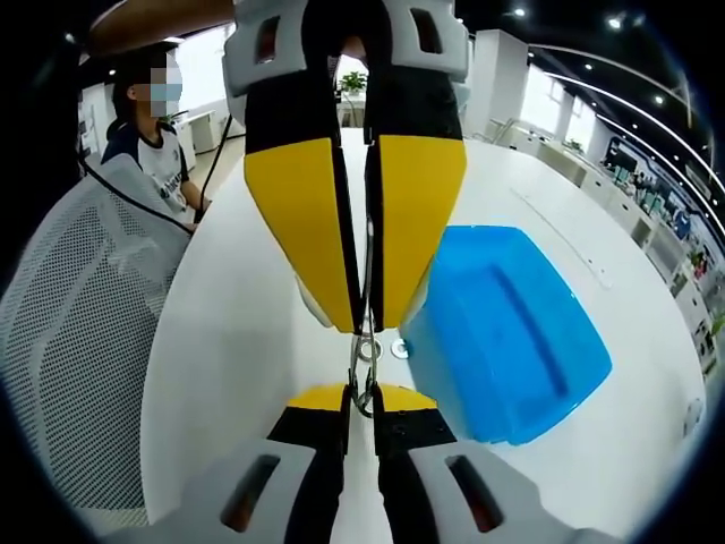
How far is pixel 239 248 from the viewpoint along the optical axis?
0.238m

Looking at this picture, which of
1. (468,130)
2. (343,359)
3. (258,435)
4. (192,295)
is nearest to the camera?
(258,435)

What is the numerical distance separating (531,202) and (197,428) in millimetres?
602

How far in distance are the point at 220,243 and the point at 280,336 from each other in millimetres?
153

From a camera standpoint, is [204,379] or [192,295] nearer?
[204,379]

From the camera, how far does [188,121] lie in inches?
86.17

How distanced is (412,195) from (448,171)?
10mm

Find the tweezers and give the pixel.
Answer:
(368, 283)

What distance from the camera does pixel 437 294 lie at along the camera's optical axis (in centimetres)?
16.6

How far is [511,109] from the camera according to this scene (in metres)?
2.859

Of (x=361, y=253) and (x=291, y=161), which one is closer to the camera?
(x=291, y=161)

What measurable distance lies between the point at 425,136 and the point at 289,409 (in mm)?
95

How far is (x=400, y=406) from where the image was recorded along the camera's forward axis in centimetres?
8.3

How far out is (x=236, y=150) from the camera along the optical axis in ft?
9.874

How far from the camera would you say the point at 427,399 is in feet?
0.283

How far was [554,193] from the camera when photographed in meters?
0.481

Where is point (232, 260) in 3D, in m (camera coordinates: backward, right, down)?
(-0.224, -0.138, -0.018)

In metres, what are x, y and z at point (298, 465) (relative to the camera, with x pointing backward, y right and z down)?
(-0.047, -0.017, 0.049)
